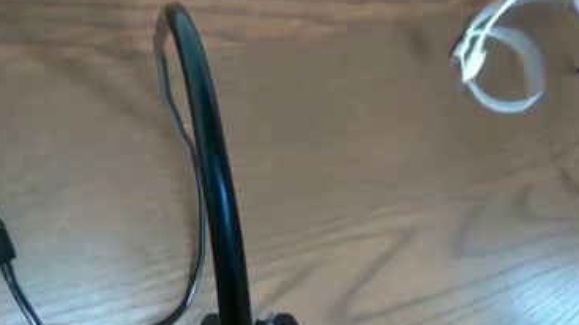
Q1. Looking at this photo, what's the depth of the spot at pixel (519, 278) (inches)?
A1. 20.6 in.

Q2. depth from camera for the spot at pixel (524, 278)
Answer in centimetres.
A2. 52.8 cm.

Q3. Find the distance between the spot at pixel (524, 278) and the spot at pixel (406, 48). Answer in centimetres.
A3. 26.0 cm.

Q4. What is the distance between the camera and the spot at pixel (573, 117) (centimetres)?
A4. 58.5 cm.

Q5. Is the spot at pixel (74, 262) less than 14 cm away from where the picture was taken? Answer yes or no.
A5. No.

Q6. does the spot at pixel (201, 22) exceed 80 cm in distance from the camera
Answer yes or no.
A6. No.

